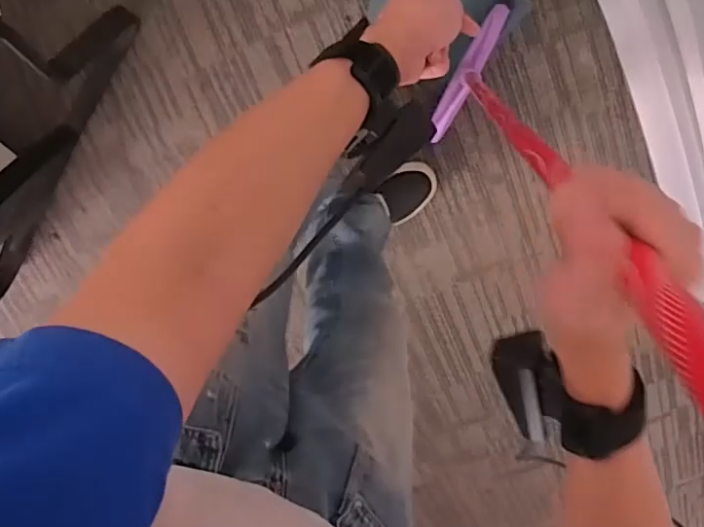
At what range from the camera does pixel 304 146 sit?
0.973 ft

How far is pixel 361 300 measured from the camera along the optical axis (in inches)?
33.17

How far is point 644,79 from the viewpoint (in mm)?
1029

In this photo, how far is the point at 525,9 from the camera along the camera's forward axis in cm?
101.7

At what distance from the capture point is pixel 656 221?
22.5 centimetres

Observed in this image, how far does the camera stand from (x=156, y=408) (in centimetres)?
18.5

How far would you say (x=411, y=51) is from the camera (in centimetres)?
38.1

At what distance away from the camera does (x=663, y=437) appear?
4.802 ft

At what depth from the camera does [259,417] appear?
542 millimetres

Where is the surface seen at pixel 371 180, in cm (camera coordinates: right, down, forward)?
(1.2, -5.2, 37.4)
